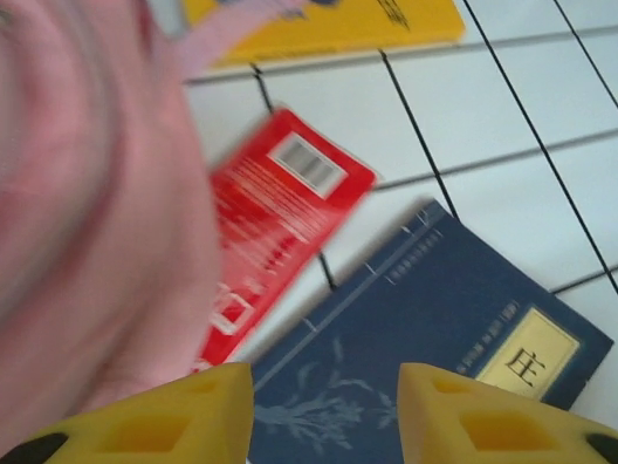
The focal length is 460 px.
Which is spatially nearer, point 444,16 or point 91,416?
point 91,416

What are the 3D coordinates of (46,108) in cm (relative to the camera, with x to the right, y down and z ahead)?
(-11.8, -5.6, 20.7)

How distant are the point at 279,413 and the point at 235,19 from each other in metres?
0.25

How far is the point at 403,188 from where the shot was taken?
30.7cm

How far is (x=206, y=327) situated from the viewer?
0.753 ft

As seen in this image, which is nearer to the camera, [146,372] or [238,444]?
[238,444]

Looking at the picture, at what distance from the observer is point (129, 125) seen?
22.3 cm

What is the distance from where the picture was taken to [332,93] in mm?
320

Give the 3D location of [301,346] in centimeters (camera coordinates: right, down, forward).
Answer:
(-0.4, 6.1, 24.9)

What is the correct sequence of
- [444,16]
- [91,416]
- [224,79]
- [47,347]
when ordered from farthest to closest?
1. [444,16]
2. [224,79]
3. [47,347]
4. [91,416]

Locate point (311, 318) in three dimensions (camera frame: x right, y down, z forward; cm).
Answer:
(0.2, 4.7, 25.7)

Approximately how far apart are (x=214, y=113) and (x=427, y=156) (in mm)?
147

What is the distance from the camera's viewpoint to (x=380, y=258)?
0.28m

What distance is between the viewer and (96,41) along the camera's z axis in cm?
23.0

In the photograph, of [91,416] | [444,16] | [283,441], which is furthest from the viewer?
[444,16]

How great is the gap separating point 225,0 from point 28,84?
0.499 feet

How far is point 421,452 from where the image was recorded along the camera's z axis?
0.247 ft

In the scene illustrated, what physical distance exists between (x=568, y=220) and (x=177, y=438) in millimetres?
334

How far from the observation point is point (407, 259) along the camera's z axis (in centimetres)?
27.7

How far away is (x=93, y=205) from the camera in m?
0.20

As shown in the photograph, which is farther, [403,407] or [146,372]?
[146,372]

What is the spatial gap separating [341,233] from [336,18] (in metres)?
0.16

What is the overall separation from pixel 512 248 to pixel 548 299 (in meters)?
0.05
